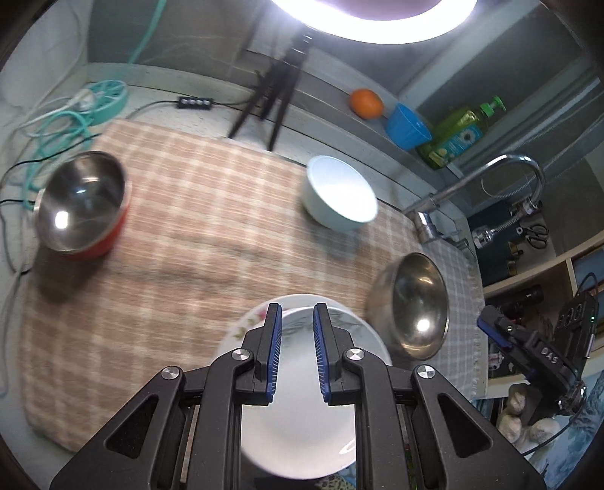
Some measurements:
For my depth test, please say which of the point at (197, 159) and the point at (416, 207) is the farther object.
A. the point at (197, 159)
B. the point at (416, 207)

B. the point at (416, 207)

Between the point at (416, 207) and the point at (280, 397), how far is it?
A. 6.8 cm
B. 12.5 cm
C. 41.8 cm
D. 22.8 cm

C. 41.8 cm

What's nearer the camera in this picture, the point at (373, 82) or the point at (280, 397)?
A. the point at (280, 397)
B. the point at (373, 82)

A. the point at (280, 397)

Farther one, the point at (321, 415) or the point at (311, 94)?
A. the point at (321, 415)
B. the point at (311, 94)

B. the point at (311, 94)

